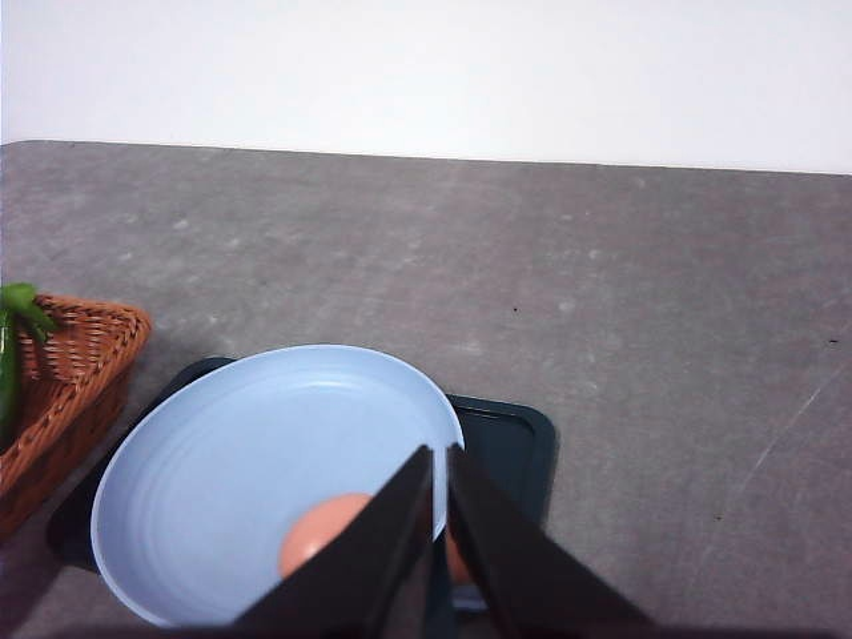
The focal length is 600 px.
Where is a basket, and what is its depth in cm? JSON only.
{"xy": [60, 378], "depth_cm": 42.9}
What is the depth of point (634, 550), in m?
0.32
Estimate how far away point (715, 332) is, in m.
0.45
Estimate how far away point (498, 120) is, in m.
0.70
